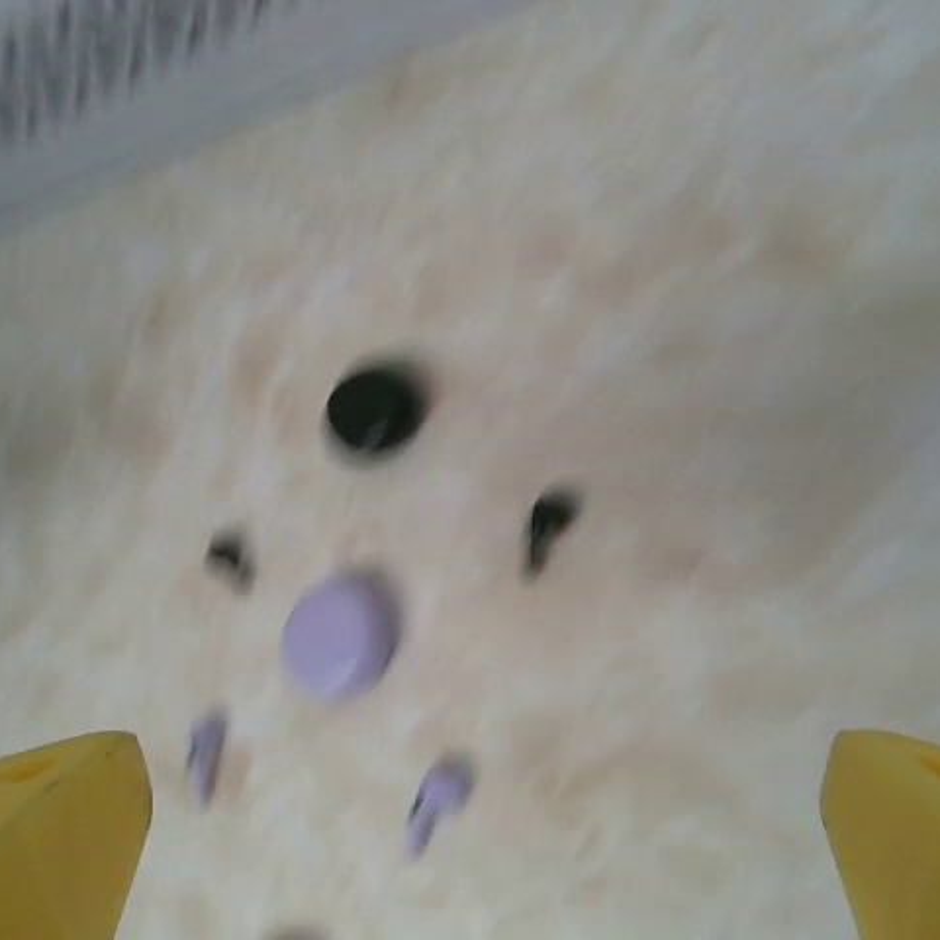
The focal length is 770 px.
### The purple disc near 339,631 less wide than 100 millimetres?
yes

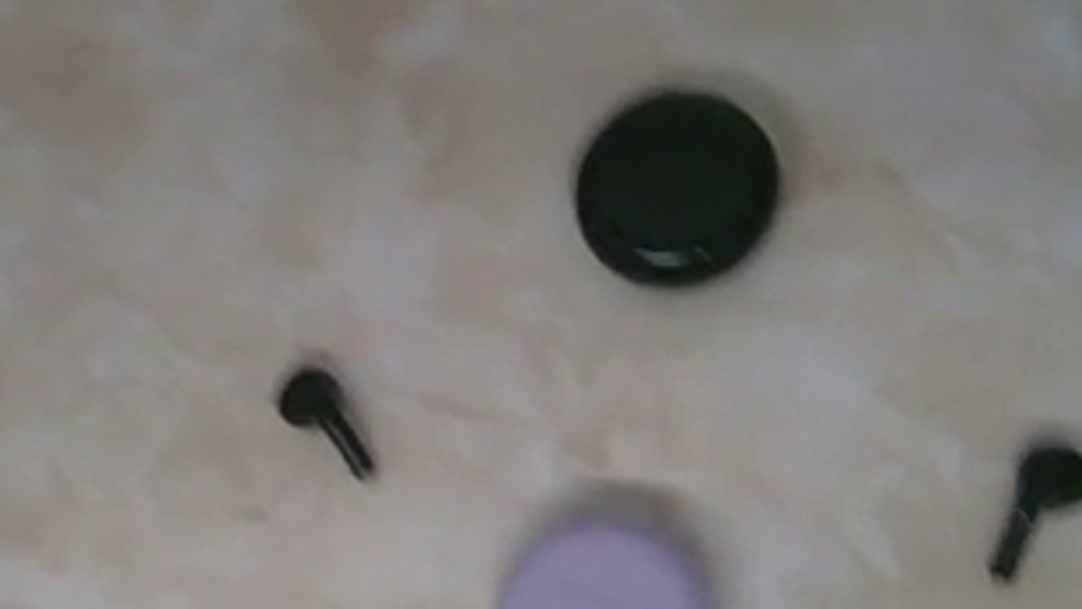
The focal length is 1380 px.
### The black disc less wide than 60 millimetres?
yes

